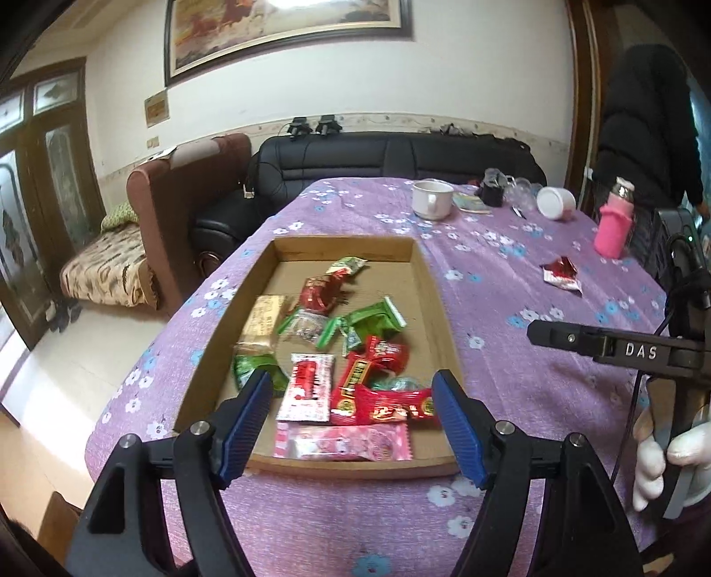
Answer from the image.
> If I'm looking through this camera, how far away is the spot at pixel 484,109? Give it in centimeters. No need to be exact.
I'd estimate 133 centimeters.
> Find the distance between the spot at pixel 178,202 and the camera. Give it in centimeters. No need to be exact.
It's roughly 111 centimeters from the lens.
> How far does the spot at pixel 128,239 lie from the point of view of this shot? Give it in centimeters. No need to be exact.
About 155 centimeters from the camera.
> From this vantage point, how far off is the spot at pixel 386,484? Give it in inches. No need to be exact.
Maybe 6 inches.
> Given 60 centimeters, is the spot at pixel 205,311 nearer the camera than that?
yes
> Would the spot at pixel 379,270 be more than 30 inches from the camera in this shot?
no
